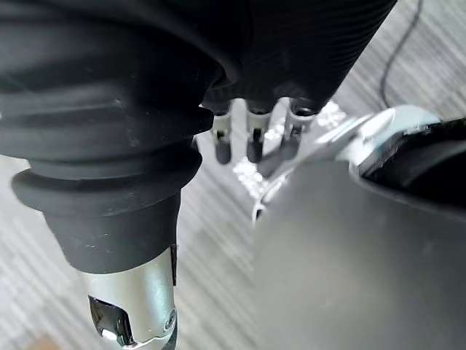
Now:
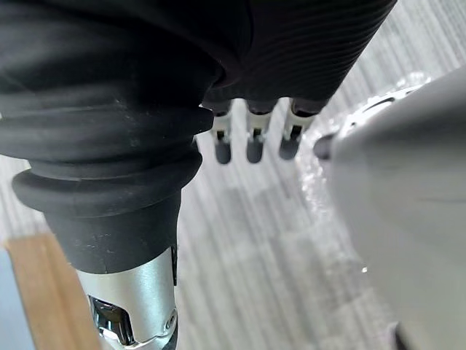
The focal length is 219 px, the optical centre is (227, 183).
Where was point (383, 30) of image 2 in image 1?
hidden
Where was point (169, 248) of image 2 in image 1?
on the gripper
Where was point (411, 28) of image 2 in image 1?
hidden
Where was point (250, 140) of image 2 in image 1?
on the gripper
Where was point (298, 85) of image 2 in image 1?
on the gripper
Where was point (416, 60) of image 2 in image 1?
hidden
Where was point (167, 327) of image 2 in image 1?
on the gripper
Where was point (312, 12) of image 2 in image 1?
on the gripper
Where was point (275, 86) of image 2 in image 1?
on the gripper
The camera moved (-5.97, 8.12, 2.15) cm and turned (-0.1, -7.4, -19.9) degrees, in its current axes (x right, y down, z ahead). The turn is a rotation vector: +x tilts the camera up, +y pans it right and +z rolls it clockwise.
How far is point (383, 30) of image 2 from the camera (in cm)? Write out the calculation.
Match in image 1: hidden, so can't triangulate
Depth ≈ 52.1 cm
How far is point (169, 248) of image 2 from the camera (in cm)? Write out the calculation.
Match in image 1: it moves with the camera, so can't triangulate
Depth ≈ 7.4 cm
